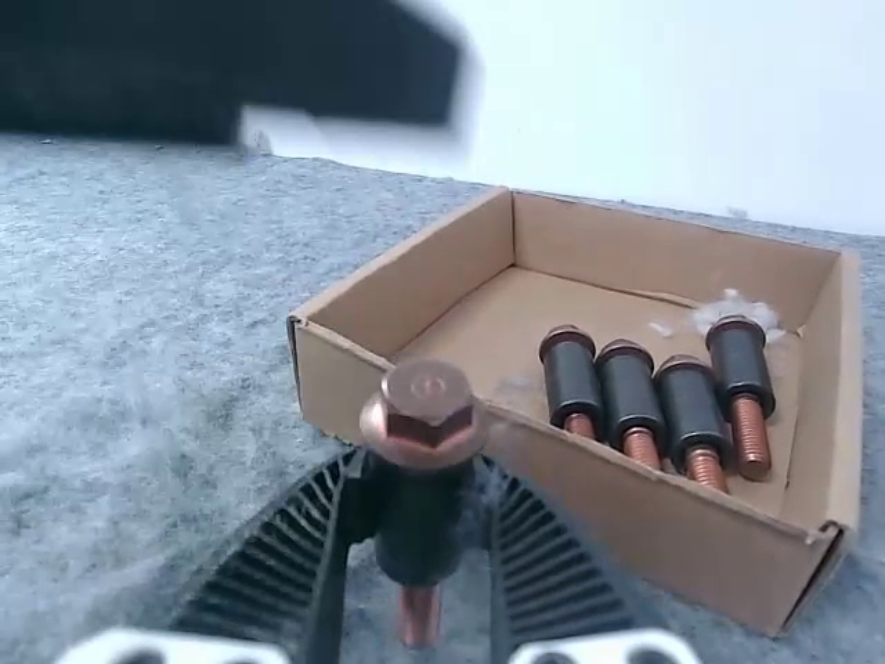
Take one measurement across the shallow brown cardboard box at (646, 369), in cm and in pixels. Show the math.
Actual size ≈ 16.4 cm
Endpoints: (389, 251), (858, 467)
Apparent size = √((858 − 389)² + (467 − 251)²) = 516 px
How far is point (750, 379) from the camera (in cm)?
21.6
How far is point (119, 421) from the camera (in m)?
0.214
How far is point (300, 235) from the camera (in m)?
0.347
